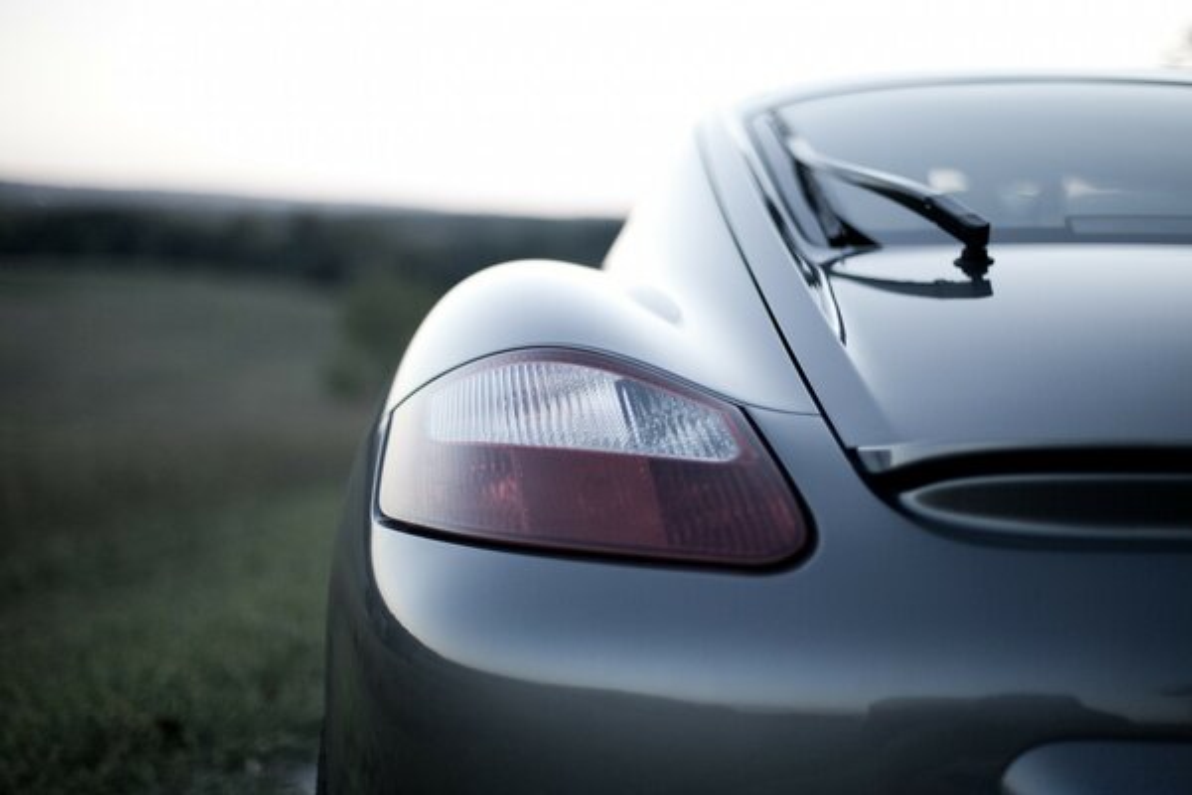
| depth to the windshield wiper @ (x=902, y=197) | 1.92 m |
| depth at the surface at (x=1079, y=575) | 1.37 m |
| depth to the red taillight lens @ (x=587, y=462) | 1.50 m |
| camera-to-surface at (x=1115, y=148) distance | 2.17 m |
| estimated depth of the surface at (x=471, y=591) | 1.43 m |
| the surface at (x=557, y=430) depth | 1.53 m |
